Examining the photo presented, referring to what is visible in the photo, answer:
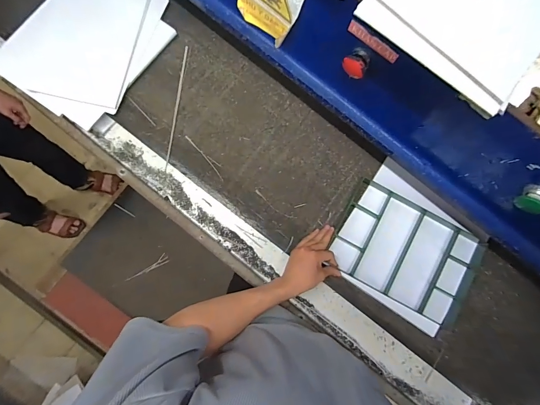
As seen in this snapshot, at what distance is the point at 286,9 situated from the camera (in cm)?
45.9

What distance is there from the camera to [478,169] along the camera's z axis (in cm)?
47.9

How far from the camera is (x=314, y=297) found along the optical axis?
66.3 cm

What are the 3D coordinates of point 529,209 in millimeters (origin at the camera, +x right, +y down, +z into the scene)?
(382, 10, 434)

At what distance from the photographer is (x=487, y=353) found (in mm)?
649

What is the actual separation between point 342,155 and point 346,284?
11.37 inches

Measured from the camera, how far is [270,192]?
65.7cm

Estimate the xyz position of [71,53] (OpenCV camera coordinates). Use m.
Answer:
(-0.452, -0.339, 0.669)

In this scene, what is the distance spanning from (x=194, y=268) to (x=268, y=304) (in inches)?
41.79

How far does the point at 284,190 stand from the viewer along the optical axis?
66.2 cm

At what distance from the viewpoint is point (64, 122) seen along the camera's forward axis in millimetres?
648

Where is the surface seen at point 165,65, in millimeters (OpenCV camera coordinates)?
(-240, -315, 674)

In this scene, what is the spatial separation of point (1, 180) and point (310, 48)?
1.223m

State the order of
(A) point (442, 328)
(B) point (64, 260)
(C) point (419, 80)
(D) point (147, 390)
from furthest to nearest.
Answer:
(B) point (64, 260), (A) point (442, 328), (C) point (419, 80), (D) point (147, 390)

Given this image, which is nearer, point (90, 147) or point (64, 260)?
point (90, 147)

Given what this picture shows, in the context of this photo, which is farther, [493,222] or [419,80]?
[493,222]

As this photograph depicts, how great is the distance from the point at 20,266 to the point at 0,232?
23.8 cm

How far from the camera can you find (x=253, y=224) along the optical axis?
65.0 cm

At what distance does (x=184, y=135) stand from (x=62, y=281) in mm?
1255

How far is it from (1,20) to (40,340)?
1.487 meters

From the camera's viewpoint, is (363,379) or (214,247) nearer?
(363,379)

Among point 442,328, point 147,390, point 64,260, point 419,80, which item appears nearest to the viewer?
point 147,390

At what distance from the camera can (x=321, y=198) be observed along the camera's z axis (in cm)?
66.3
